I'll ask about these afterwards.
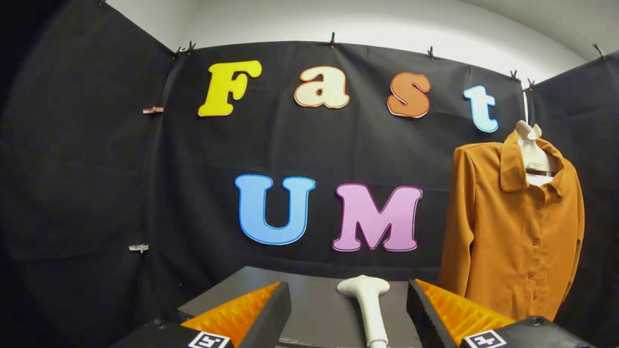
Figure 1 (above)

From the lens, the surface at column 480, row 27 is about 110 centimeters away.
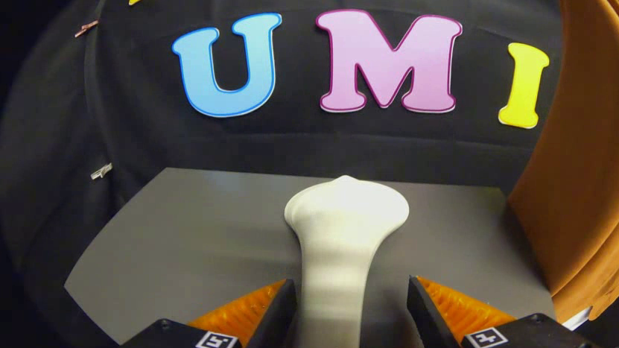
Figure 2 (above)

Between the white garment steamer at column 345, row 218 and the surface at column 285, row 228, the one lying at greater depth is the surface at column 285, row 228.
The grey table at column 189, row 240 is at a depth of 24 centimeters.
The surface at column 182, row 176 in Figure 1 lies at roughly 100 centimeters from the camera.
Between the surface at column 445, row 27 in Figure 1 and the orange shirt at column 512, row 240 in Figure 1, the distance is 152 centimeters.
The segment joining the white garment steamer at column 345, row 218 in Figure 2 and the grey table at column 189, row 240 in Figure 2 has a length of 17 centimeters.
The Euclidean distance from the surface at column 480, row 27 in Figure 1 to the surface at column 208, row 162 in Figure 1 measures 197 centimeters.
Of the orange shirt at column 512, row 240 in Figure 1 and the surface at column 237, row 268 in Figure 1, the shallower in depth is the orange shirt at column 512, row 240 in Figure 1.
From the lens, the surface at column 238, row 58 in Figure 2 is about 54 centimeters away.
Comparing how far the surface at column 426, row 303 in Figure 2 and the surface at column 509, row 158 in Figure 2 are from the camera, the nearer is the surface at column 426, row 303 in Figure 2.
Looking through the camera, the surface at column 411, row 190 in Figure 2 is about 26 centimeters away.
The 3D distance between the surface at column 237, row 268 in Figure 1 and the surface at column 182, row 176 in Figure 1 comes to 52 centimeters.
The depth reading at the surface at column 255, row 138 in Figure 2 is 67 centimeters.
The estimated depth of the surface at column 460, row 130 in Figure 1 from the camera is 94 centimeters.
